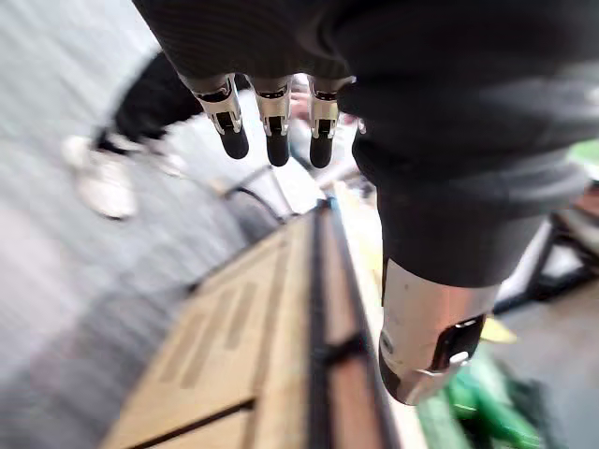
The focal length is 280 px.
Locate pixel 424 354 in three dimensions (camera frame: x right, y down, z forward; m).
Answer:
(0.033, 0.034, 0.079)

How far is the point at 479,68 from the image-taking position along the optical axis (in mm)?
41

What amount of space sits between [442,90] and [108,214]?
0.878 m

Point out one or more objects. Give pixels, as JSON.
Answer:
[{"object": "stand", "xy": [253, 346]}]

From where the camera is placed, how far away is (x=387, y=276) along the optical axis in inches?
3.01

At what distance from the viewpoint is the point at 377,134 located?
0.187 feet

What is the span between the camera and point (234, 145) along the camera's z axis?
0.544 feet

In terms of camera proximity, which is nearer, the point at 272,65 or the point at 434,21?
the point at 434,21

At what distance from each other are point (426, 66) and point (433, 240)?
0.106 feet

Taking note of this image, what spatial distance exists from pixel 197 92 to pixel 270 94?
0.036 metres

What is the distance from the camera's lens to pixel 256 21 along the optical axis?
0.217ft

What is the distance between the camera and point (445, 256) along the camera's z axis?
6.1 cm

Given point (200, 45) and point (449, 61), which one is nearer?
point (449, 61)

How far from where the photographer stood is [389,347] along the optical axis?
8.7 centimetres

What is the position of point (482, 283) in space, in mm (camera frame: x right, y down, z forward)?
(39, 11, 64)

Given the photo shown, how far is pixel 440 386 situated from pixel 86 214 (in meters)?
0.861

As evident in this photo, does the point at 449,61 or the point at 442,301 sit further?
the point at 442,301

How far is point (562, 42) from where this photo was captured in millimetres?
38
